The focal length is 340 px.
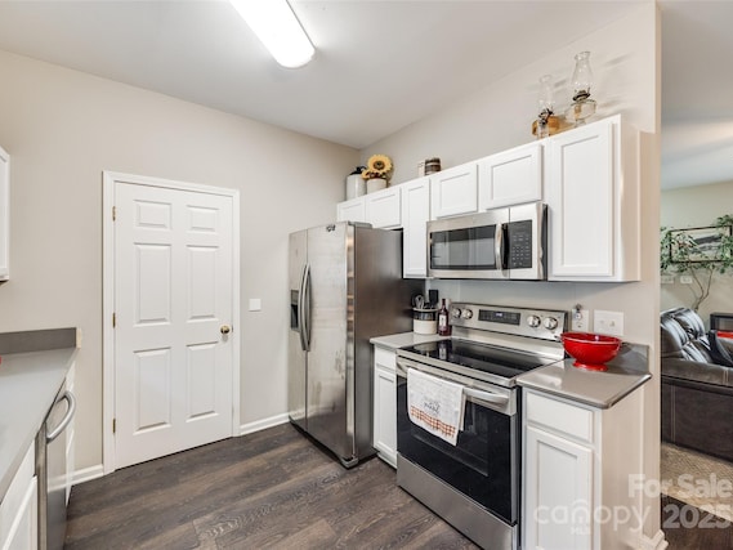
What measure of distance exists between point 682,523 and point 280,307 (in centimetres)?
300

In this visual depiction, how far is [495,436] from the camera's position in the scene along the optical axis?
1640mm

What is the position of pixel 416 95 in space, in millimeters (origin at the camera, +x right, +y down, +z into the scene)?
(375, -1374, 2613)

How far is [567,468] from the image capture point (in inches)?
57.5

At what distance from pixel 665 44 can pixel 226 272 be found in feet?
10.8

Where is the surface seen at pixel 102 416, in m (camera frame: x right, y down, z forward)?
(-1.82, 0.98, 2.22)

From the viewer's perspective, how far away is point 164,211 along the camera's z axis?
2456mm

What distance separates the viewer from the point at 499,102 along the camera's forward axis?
244 centimetres

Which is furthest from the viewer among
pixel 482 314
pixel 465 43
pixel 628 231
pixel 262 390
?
pixel 262 390

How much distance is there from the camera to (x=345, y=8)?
172 centimetres

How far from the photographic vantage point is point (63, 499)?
1.58 m

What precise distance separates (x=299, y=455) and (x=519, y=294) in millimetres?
2000

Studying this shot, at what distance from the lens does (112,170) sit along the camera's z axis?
7.43ft

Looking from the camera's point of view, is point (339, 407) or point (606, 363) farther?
point (339, 407)

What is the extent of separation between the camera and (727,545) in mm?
1827

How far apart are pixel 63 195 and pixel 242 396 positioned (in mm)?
1967

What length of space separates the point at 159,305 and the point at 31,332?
2.33 ft

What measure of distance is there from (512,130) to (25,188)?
10.4 feet

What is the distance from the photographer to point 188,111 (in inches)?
102

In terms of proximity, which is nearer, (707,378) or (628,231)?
(628,231)

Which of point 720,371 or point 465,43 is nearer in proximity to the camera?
point 465,43

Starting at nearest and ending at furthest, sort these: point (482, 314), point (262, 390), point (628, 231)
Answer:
point (628, 231) < point (482, 314) < point (262, 390)

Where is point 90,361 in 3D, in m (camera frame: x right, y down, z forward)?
(-1.88, 0.59, 2.19)
